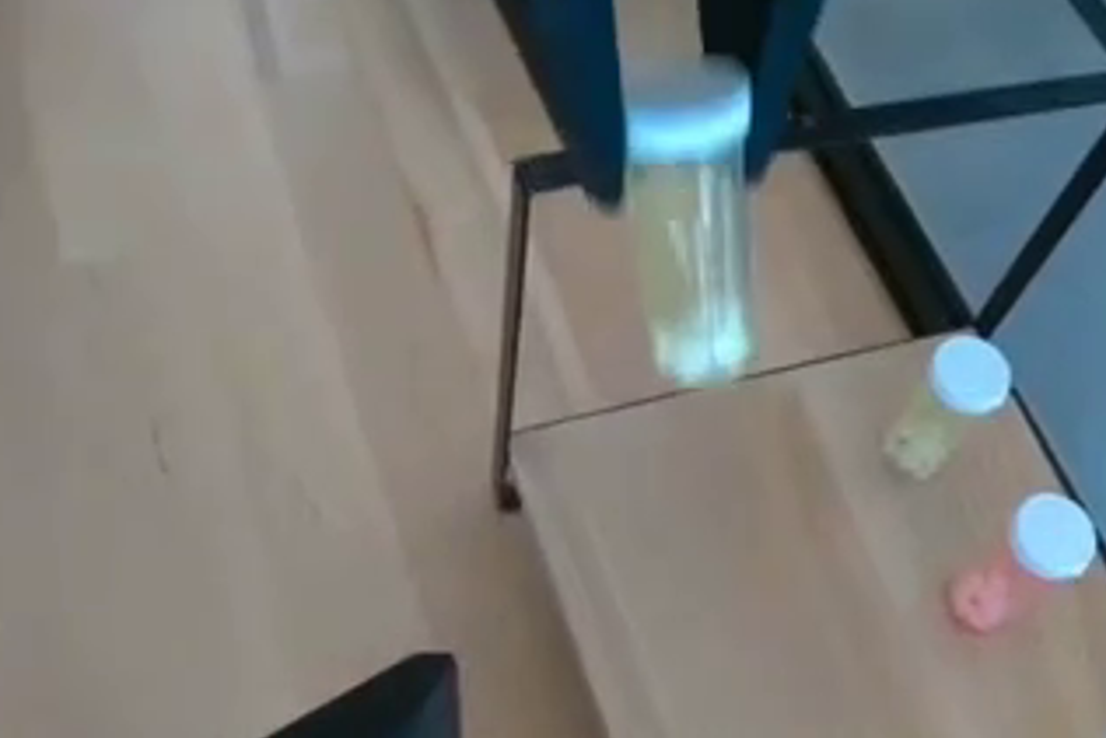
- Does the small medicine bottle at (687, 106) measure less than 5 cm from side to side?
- yes
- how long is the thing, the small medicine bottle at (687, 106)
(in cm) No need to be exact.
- 7 cm
